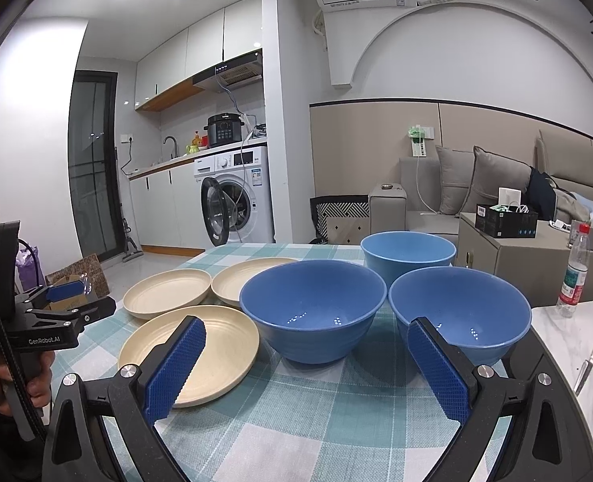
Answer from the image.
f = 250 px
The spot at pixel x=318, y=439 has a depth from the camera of 16.3 centimetres.
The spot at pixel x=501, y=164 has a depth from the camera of 94.2 centimetres.
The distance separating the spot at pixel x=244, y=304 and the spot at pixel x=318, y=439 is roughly 15.9 centimetres.
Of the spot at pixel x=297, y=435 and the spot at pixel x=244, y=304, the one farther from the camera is the spot at pixel x=244, y=304.
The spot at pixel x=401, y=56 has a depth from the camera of 142.6 centimetres.
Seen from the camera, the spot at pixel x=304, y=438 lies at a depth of 16.5 centimetres.
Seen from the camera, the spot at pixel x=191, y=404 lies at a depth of 18.5 centimetres.
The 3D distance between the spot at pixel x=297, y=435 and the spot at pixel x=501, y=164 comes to 148.7 centimetres.
